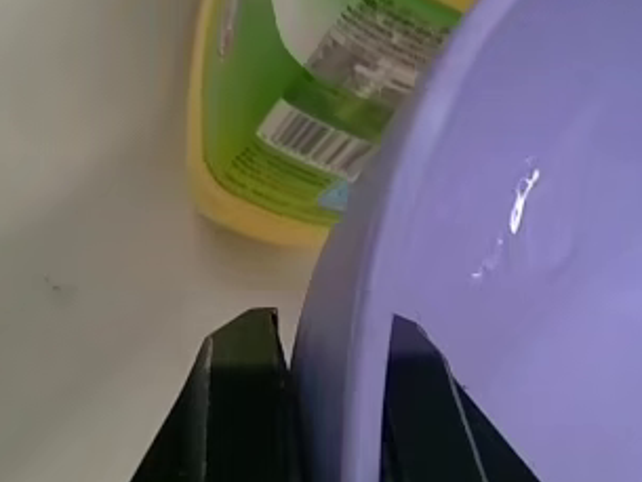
the spot at pixel (x=270, y=222) further than 22 inches from cam
Return a boolean.
=> False
From the camera's point of view, is the spot at pixel (x=188, y=396) or the spot at pixel (x=209, y=22) farther away?
=> The spot at pixel (x=209, y=22)
How far back from the lens is the spot at pixel (x=270, y=62)?
=> 7.8 inches
Determine whether the spot at pixel (x=15, y=331) or the spot at pixel (x=384, y=188) is closer to the camera.
=> The spot at pixel (x=384, y=188)
Give me the depth of the spot at pixel (x=352, y=422).
=> 2.6 inches
